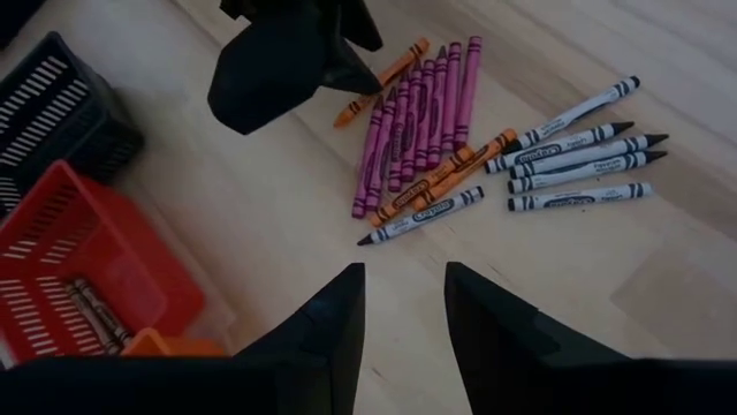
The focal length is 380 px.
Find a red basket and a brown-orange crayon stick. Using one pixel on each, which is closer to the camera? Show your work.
Red basket: at (75, 231), depth ≈ 31.1 cm
Brown-orange crayon stick: at (492, 149), depth ≈ 24.6 cm
Depths: 24.6 < 31.1
Answer: brown-orange crayon stick
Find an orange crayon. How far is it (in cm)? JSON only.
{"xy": [420, 46], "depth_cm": 27.7}
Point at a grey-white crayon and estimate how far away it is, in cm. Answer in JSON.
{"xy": [625, 161], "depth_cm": 22.5}
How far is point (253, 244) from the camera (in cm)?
28.6
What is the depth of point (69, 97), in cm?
33.9
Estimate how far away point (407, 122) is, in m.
0.266
